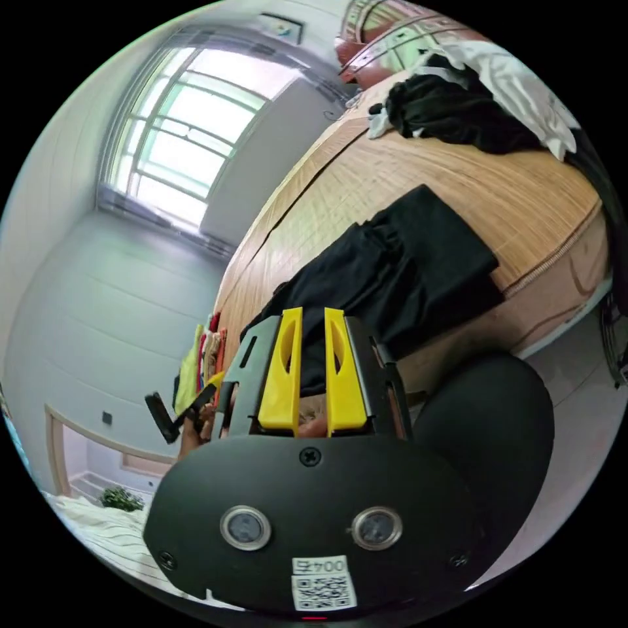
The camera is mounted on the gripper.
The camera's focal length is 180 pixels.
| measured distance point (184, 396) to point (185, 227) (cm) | 304 |
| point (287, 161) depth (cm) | 172 |
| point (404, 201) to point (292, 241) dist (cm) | 50 |
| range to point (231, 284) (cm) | 142 |
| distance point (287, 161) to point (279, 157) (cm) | 11 |
